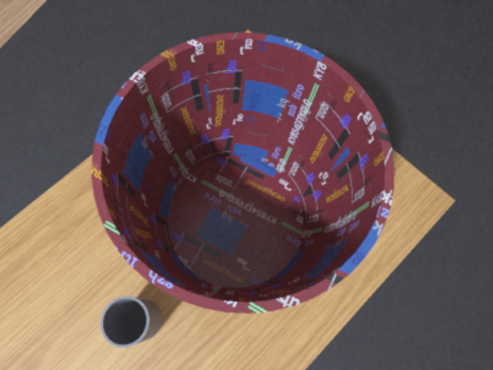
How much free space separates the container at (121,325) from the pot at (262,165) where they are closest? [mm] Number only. 23
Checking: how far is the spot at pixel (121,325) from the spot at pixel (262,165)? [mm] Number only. 184
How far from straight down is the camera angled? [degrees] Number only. 19
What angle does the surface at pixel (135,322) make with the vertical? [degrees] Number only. 90
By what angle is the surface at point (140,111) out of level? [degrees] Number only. 89
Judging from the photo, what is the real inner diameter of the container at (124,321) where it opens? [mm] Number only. 30
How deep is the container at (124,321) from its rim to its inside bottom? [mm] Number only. 56
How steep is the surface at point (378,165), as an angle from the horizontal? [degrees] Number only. 89
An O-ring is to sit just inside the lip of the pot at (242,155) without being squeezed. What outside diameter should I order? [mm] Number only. 151
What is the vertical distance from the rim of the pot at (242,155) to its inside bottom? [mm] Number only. 138
